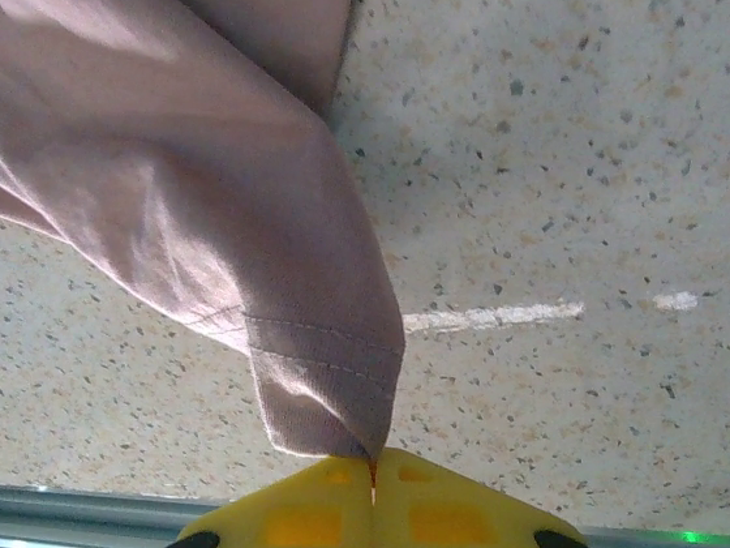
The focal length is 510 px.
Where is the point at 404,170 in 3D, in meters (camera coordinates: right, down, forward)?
(0.012, -0.030, 0.149)

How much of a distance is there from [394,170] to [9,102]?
125 millimetres

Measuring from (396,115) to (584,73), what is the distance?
0.049 metres

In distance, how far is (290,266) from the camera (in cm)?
11.9

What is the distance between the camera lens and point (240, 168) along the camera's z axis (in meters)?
0.137

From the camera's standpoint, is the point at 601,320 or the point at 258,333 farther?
the point at 601,320

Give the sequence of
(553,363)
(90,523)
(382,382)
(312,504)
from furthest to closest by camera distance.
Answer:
(90,523) > (553,363) > (382,382) > (312,504)

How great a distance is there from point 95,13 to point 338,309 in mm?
108

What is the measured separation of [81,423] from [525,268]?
0.711 ft

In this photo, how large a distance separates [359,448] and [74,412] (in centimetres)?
19.9

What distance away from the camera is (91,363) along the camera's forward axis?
0.222 meters

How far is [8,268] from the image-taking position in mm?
213

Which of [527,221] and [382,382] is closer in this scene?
[382,382]

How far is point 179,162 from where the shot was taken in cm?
14.3

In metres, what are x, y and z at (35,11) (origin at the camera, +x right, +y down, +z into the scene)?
(-0.096, -0.076, 0.149)

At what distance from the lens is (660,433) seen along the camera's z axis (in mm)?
157

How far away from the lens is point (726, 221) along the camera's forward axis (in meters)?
0.129

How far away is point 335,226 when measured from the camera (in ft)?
0.403

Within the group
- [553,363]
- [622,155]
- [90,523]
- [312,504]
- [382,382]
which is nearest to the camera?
[312,504]

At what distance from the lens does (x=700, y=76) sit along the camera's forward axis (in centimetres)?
11.9

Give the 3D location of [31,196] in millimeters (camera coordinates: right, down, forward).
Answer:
(-106, -25, 163)

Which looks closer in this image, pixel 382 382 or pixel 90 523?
pixel 382 382
